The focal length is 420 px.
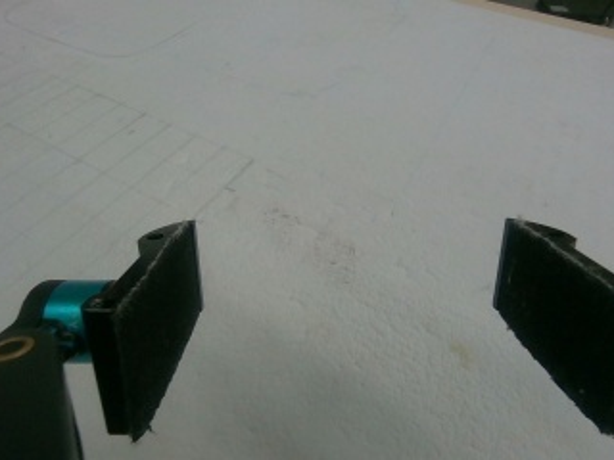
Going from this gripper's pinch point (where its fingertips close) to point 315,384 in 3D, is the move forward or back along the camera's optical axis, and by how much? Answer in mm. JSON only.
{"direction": "forward", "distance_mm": 32}

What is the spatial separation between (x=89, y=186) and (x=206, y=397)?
12.4 cm

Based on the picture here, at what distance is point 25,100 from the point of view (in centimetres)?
25.1

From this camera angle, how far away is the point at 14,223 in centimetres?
18.8

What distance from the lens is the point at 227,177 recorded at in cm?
21.0

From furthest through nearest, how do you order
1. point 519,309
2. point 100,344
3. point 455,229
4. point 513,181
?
point 513,181 > point 455,229 > point 519,309 > point 100,344

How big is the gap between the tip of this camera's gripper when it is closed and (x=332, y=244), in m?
0.071

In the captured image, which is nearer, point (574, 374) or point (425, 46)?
point (574, 374)

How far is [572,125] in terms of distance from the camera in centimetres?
24.5

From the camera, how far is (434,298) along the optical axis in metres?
0.167

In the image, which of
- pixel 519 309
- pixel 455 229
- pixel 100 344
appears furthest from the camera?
pixel 455 229

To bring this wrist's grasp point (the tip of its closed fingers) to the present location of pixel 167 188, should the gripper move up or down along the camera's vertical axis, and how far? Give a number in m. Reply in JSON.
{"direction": "up", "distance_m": 0.027}

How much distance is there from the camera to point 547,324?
3.33 inches

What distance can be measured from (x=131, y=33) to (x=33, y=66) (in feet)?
0.236

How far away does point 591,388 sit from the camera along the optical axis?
0.073m

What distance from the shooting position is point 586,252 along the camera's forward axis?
18.4cm

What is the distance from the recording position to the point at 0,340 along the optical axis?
0.204 feet

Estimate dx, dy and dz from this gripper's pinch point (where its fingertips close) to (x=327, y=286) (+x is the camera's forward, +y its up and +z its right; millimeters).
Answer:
(57, -17, 0)

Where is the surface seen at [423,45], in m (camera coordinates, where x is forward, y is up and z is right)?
(0.305, 0.136, 0.085)

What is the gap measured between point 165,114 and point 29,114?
0.080 m

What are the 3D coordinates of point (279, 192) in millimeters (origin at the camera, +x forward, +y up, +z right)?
(204, 18, -14)

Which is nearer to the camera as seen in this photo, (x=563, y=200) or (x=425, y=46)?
(x=563, y=200)

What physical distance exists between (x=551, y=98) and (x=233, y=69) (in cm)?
20.6

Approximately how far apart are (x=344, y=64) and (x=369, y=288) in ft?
0.586

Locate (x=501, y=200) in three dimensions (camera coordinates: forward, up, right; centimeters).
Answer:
(20.4, 1.5, 9.5)

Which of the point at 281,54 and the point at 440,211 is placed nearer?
the point at 440,211

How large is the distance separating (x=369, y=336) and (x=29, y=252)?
0.483 ft
